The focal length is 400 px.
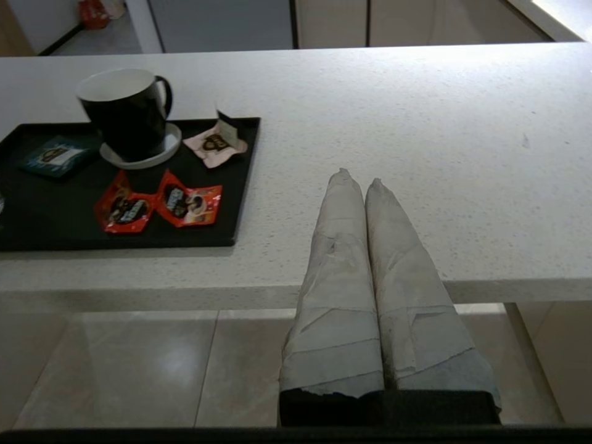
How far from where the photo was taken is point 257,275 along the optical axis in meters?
0.369

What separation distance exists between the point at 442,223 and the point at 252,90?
1.240 feet

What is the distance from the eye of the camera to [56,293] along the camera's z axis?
15.03 inches

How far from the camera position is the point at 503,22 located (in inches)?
43.00

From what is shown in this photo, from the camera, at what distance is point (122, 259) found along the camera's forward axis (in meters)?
0.398

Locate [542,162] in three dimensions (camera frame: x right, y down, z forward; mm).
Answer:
(300, -73, 458)

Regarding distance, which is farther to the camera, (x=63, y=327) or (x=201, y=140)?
(x=63, y=327)

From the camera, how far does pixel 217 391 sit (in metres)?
1.151

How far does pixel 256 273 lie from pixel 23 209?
0.923 ft

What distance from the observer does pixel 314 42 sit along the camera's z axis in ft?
5.800

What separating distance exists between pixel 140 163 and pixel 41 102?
10.37 inches

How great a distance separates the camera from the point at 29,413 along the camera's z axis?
116.6 centimetres

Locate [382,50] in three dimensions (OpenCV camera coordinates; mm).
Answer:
(159, -314, 716)

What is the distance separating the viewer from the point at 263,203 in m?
0.440

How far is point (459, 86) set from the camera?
1.980 ft

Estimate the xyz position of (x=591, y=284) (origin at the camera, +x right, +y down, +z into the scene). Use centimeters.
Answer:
(27.6, 5.9, 34.5)

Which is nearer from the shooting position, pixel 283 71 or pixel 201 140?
pixel 201 140

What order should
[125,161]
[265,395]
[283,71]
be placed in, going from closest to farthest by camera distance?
[125,161], [283,71], [265,395]

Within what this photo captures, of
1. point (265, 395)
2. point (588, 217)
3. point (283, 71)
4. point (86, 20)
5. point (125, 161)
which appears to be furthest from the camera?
point (86, 20)

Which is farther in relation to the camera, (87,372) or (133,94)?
(87,372)

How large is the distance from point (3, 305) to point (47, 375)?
3.376 feet

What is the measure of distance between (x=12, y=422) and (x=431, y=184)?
130.5 centimetres

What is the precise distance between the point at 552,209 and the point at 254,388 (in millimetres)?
972
